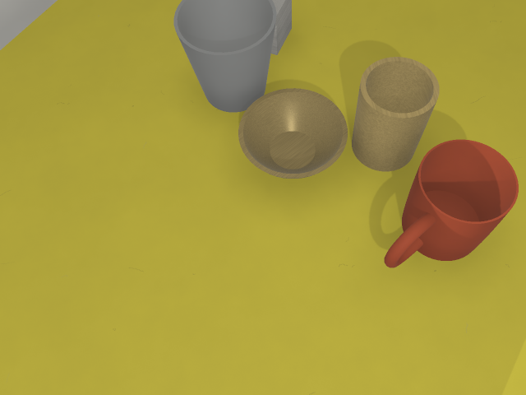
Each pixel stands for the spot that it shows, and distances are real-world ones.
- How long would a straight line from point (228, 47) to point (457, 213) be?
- 0.27 m
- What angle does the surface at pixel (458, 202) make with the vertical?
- 90 degrees
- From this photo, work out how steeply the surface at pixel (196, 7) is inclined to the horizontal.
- 82 degrees
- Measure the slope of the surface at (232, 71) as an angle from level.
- 82 degrees
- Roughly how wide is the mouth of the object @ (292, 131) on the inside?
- 0.09 m
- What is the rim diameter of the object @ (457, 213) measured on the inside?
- 0.07 m
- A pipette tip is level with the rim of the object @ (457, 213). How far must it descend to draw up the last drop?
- 0.07 m
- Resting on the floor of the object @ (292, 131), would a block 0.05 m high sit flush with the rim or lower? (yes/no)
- no
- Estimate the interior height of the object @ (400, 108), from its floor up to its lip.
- 0.08 m
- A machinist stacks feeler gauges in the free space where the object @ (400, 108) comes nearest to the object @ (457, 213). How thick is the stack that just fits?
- 0.03 m
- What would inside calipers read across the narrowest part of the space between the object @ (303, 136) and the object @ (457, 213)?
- 0.06 m
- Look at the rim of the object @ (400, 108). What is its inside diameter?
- 0.05 m
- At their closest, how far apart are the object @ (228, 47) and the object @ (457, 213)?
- 0.16 m
